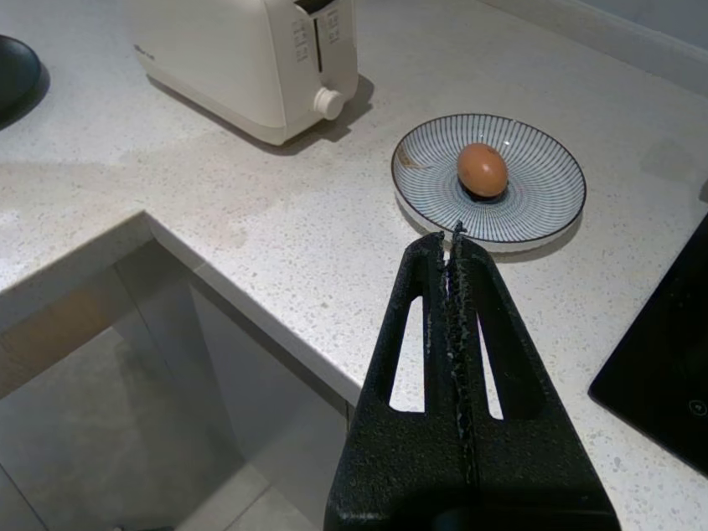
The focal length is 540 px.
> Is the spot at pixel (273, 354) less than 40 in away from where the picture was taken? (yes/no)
yes
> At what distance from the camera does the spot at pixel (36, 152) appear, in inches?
21.8
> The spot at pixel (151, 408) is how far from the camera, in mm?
1353
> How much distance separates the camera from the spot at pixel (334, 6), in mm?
488
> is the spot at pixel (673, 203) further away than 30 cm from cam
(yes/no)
yes
